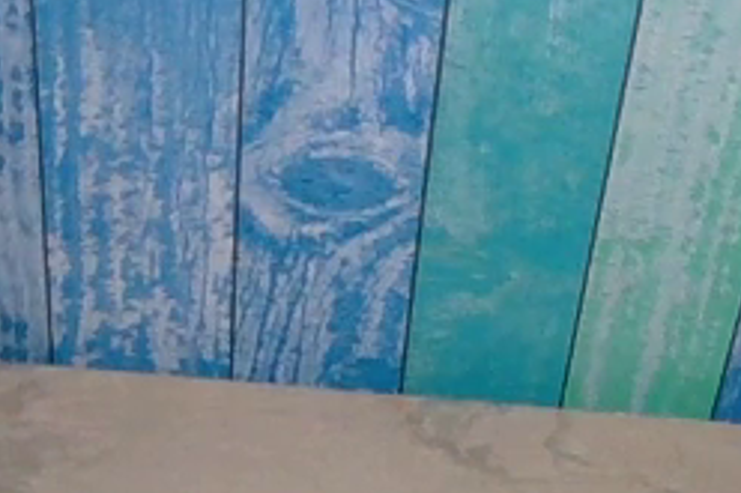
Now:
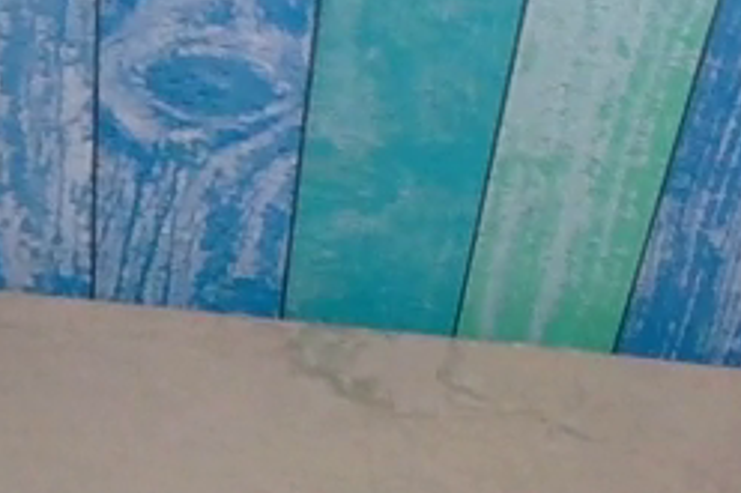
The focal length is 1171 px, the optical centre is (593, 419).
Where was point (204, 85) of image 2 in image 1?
[332, 183]
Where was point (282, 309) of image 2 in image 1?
[401, 385]
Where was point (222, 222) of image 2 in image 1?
[347, 307]
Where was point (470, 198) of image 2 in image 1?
[574, 278]
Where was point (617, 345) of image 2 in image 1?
[714, 412]
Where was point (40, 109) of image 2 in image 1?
[188, 210]
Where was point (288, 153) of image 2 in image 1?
[406, 242]
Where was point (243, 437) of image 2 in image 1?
out of view
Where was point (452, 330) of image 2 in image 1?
[559, 401]
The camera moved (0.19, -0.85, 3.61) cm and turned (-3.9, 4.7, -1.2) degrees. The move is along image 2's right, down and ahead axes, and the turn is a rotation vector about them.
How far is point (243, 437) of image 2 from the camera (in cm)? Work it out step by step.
Match in image 1: out of view, so can't triangulate
Depth by eye ~ 52.5 cm
